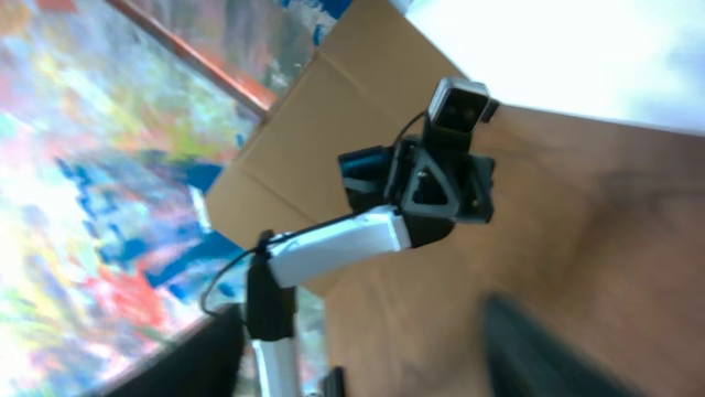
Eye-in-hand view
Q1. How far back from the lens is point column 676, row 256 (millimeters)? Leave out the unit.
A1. 411

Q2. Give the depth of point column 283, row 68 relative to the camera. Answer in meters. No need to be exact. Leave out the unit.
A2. 0.97

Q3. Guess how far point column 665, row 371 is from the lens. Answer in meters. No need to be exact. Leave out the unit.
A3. 0.36

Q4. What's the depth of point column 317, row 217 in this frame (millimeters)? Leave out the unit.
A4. 1106

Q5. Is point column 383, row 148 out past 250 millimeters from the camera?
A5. yes

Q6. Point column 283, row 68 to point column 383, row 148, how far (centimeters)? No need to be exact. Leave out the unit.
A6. 65

